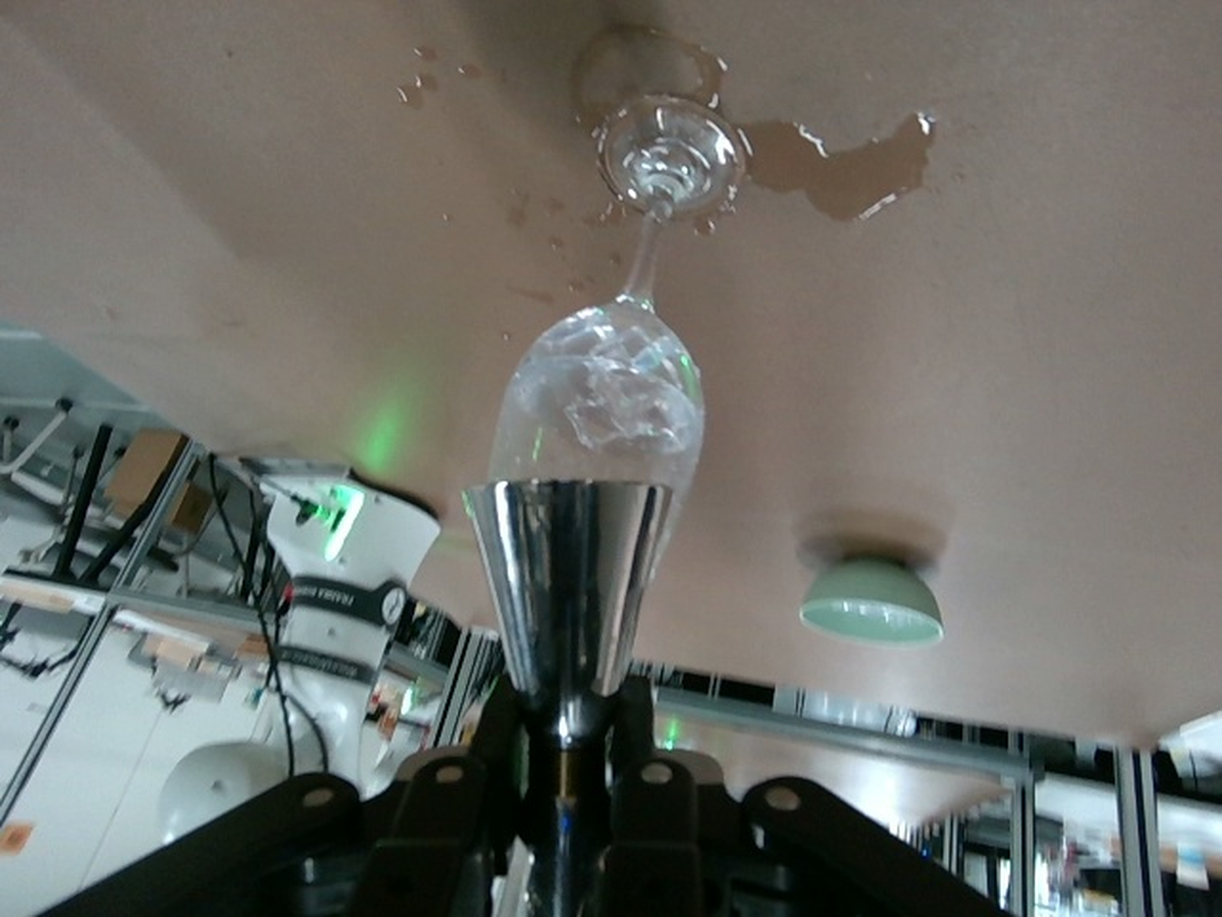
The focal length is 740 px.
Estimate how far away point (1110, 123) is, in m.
0.28
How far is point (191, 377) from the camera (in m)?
0.68
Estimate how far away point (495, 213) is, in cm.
39.6
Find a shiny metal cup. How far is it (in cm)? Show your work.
Location: (566, 545)
Edge pixels: (567, 482), (567, 747)
Span in pixels = 747 − 482 = 265 px
Physical span ≈ 4.9 cm
Depth = focal length × physical span / span in pixels = 740 × 4.9 / 265 = 13.7 cm
